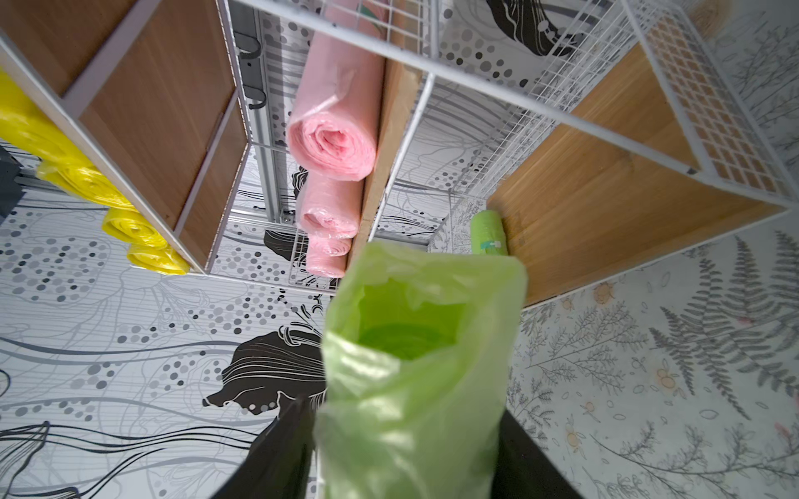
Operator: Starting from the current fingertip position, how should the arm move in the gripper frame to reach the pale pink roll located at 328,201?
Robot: About 0.050 m left, 0.026 m up and 0.133 m forward.
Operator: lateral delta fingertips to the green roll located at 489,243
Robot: 0.131 m right to line up with the green roll located at 489,243.
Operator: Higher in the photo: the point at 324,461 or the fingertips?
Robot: The fingertips are higher in the photo.
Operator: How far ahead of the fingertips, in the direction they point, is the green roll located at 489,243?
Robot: Approximately 0.299 m.
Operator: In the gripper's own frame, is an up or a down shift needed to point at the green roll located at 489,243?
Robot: In the gripper's frame, pointing straight at the green roll located at 489,243 requires the gripper to move down.
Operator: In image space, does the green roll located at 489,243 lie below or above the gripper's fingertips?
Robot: In the picture, the green roll located at 489,243 is above the gripper's fingertips.
